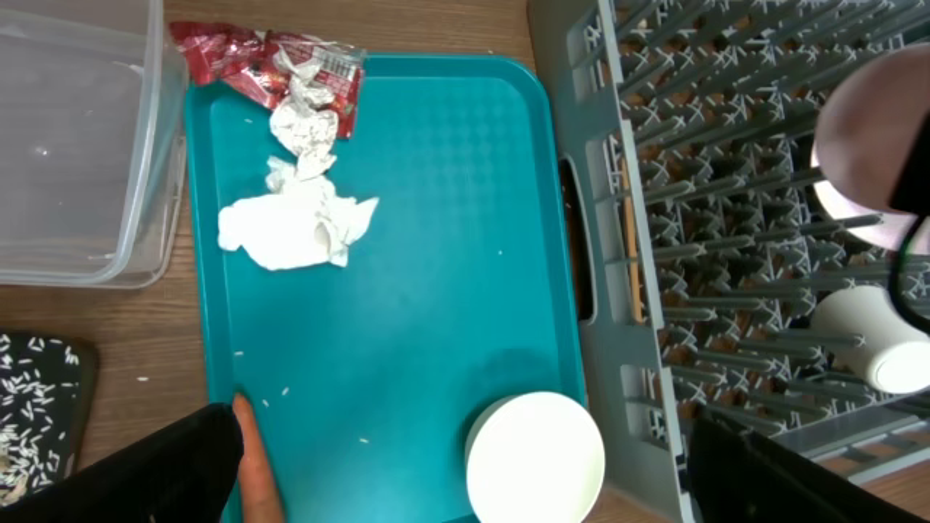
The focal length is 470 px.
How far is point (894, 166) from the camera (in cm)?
29.9
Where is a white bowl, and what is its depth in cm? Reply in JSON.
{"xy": [534, 445], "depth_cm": 37.3}
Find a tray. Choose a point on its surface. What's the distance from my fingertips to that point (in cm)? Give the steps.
Where the fingertips would meet: pixel (462, 429), depth: about 9.5 cm
Tray: pixel (398, 339), depth: about 39.4 cm
Ahead = object depth - fingertip depth = 39.4 - 9.5 = 29.9 cm
Right of the fingertips: about -5.6 cm
Down from the fingertips: about 3.0 cm
Total distance = sqrt(ahead^2 + right^2 + down^2) = sqrt(29.9^2 + (-5.6)^2 + 3.0^2) = 30.6 cm
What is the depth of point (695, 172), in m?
0.47
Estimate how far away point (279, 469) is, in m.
0.36
